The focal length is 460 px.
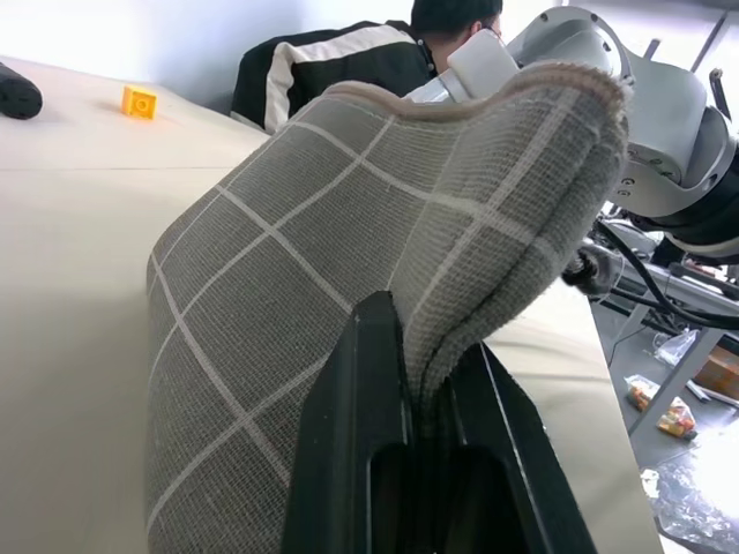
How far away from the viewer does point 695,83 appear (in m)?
0.188

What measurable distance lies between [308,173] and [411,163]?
3.8 centimetres

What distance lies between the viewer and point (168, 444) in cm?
11.0

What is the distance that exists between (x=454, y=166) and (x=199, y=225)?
0.361 ft

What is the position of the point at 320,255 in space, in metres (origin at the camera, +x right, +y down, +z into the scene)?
(-0.013, -0.006, 0.123)

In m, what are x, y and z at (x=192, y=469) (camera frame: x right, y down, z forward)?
(-0.040, 0.044, 0.104)

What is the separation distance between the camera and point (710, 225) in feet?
0.796

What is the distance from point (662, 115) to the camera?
19.2cm

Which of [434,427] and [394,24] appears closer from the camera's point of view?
[434,427]

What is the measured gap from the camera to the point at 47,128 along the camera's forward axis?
38.7 centimetres

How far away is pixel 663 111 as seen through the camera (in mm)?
190

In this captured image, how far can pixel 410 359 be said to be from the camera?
6.6 centimetres

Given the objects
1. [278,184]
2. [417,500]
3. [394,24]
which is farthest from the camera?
[394,24]

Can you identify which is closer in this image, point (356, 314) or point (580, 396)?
point (356, 314)

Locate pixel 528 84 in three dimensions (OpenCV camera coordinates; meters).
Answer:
(0.026, -0.031, 0.073)

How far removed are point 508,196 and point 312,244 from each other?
2.79 inches

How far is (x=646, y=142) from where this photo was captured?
0.200 m

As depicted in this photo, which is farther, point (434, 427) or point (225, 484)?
point (225, 484)

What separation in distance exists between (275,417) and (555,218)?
69mm

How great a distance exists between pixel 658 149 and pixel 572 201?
0.173 meters

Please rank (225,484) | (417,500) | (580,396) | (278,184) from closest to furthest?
1. (417,500)
2. (225,484)
3. (278,184)
4. (580,396)

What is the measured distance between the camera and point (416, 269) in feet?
0.241

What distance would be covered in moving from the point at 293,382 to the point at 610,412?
10.43 inches
